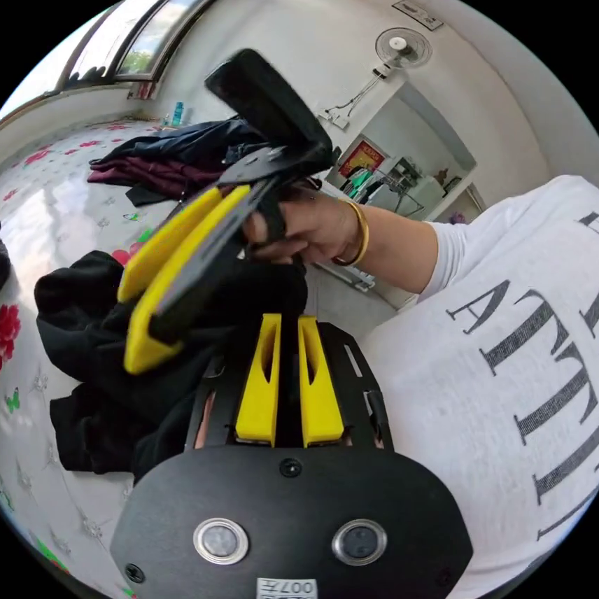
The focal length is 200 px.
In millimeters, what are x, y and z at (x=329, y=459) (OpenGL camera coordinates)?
(9, -45, -44)

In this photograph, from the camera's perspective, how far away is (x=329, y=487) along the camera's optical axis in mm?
37

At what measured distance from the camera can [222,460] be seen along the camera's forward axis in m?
0.041

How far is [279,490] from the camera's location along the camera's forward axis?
3.6cm

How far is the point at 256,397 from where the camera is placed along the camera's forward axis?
68 mm

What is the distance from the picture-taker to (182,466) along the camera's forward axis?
1.47 inches

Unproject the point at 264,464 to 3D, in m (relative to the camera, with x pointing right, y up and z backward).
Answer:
(-0.010, -0.046, -0.042)

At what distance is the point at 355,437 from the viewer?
5.6 centimetres

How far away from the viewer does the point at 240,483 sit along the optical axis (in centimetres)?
3.6

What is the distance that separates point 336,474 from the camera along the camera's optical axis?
4.0cm

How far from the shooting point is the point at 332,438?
0.188ft
